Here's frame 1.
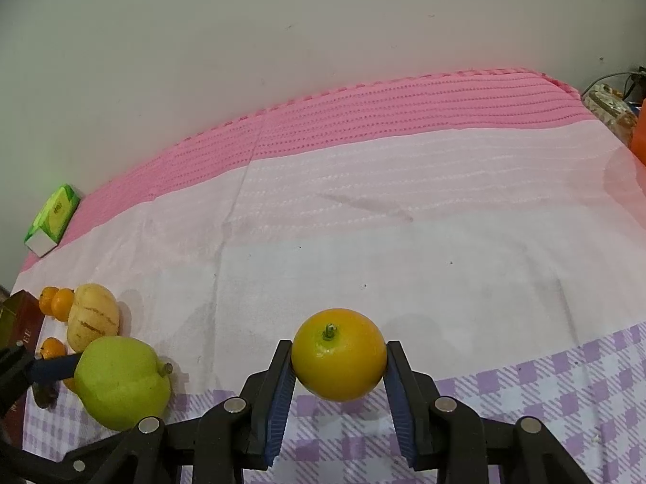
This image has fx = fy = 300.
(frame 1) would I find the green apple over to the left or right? left
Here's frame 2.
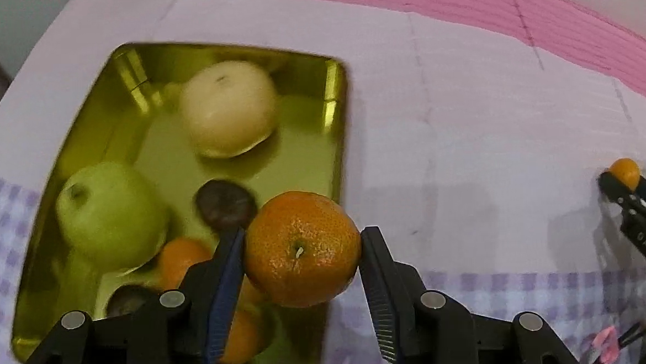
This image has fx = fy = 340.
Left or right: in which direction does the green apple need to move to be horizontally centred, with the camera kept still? right
